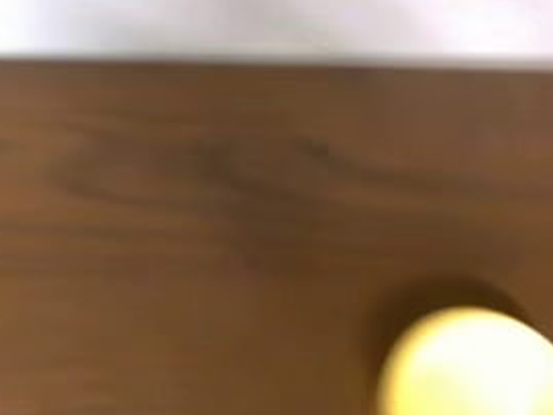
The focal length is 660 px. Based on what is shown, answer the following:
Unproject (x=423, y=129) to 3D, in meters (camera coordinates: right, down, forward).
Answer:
(0.105, -0.056, 0.506)

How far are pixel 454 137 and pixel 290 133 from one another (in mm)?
124

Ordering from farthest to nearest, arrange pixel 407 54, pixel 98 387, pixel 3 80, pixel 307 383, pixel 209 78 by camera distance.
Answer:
pixel 407 54
pixel 209 78
pixel 3 80
pixel 307 383
pixel 98 387

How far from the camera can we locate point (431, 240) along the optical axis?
47.0 cm

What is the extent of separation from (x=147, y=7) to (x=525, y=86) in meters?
0.301

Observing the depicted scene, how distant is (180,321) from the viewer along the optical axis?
40.5 cm

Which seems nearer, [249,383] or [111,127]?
[249,383]

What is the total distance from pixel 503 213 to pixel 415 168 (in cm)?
6.9

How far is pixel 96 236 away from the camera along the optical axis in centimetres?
41.3

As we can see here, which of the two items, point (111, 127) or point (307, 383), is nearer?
point (307, 383)

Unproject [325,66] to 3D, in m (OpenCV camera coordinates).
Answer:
(0.034, -0.104, 0.508)

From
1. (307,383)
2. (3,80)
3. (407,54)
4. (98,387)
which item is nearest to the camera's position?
(98,387)

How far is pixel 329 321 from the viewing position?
0.429m

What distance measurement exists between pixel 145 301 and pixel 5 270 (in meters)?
0.089

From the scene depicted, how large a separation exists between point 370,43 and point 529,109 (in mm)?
138

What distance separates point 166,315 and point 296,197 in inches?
4.84

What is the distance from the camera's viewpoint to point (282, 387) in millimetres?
405

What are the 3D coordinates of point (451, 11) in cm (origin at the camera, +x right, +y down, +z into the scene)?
(11.8, -13.4, 48.0)

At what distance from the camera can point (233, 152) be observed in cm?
46.1

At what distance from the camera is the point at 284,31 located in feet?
1.526

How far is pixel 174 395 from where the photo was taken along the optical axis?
386mm

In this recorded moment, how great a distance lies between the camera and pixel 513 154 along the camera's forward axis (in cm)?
51.7
